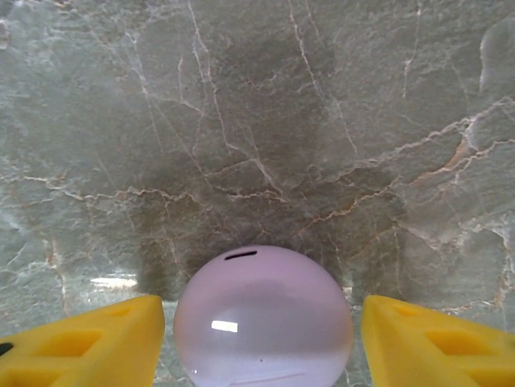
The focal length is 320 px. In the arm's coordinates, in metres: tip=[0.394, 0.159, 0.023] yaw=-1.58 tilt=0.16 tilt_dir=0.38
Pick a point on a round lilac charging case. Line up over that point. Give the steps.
Round lilac charging case: at (263, 274)
Going straight down, the gripper lands at: (261, 309)
Error right in the image ≈ 0.002 m
Error up in the image ≈ 0.019 m
Image right, in the arm's axes = (cos(yaw), sin(yaw)) = (cos(-1.58), sin(-1.58)) = (-0.009, -1.000)
Image up, in the arm's axes = (-sin(yaw), cos(yaw)) = (1.000, -0.009)
Move = error right × image right + error up × image up = 0.002 × (-0.009, -1.000) + 0.019 × (1.000, -0.009) = (0.019, -0.002) m
Target = tip + move = (0.394, 0.159) + (0.019, -0.002) = (0.413, 0.157) m
Length of the move = √(0.019² + (-0.002)²) = 0.019 m
Lined up to begin with (within 0.02 m)? 0.019 < 0.02, so yes
